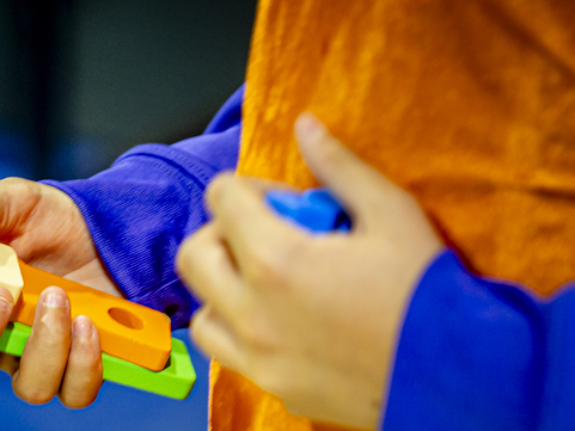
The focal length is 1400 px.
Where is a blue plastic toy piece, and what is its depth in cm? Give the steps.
Position in the image: (311, 209)
Endpoints: (267, 197), (349, 221)
Apparent size = √((349 − 267)² + (221 − 197)²) = 85 px
Real size ≈ 2.9 cm
Distance = focal length × real size / apparent size = 1400 × 2.9 / 85 = 47.8 cm
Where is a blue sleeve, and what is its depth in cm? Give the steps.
Position in the image: (157, 208)
Endpoints: (117, 285), (240, 87)
Apparent size = √((240 − 117)² + (285 − 87)²) = 233 px
Real size ≈ 10.0 cm
Distance = focal length × real size / apparent size = 1400 × 10.0 / 233 = 60.1 cm
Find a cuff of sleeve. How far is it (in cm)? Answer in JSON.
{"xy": [468, 380], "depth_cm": 43.6}
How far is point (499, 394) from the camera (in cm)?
43.4
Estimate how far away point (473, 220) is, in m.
0.486
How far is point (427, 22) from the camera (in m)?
0.484
